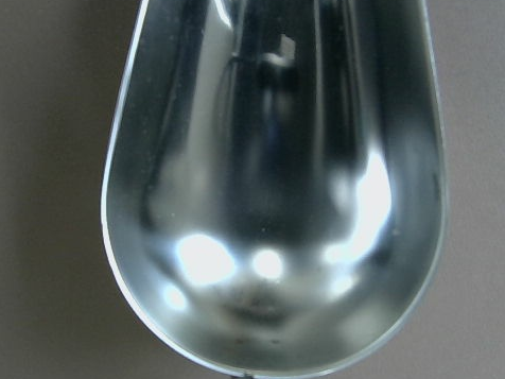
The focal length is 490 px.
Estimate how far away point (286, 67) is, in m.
0.150
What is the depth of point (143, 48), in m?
0.144
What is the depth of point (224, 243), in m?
0.146
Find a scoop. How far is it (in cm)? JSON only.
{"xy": [275, 192], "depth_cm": 14.7}
